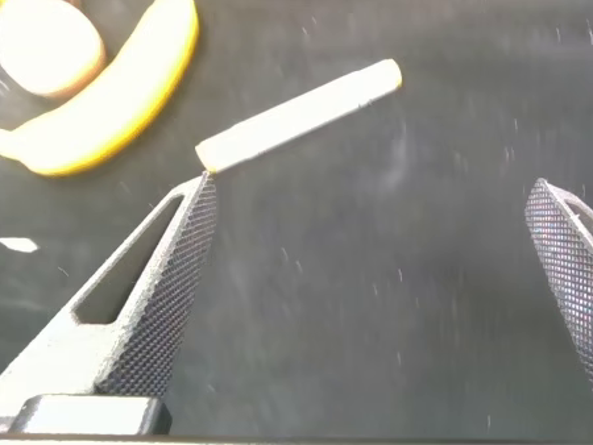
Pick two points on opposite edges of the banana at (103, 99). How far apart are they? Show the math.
Real span ~ 16.3 cm
Edges: (22, 163), (198, 27)
Apparent span = sqrt((198 - 22)**2 + (163 - 27)**2) = 222 px
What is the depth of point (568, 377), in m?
0.222
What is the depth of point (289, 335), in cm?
24.0
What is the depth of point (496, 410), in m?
0.217
